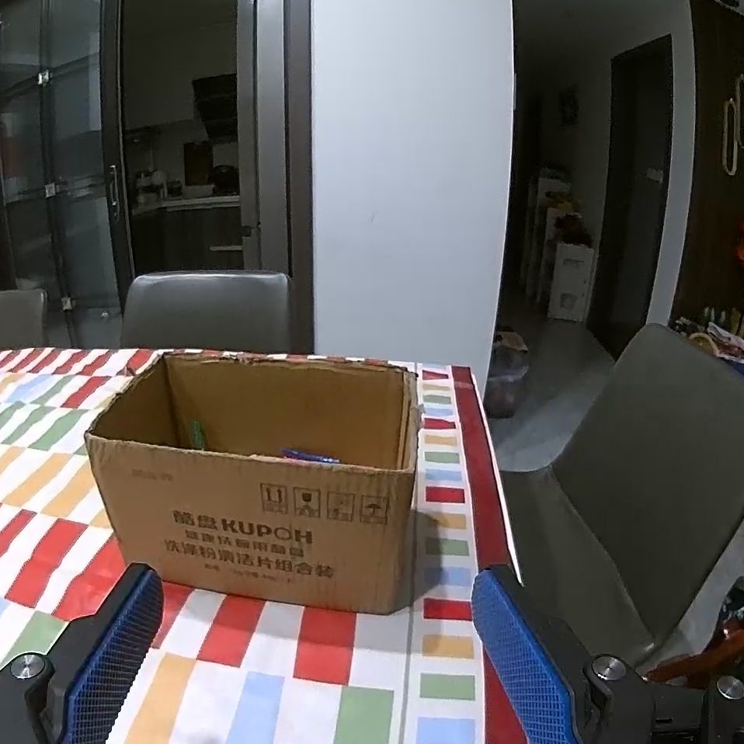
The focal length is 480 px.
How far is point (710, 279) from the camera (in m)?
1.722
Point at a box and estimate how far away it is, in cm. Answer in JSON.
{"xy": [239, 519], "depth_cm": 32.4}
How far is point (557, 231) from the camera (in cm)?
309.0
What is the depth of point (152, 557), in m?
0.374
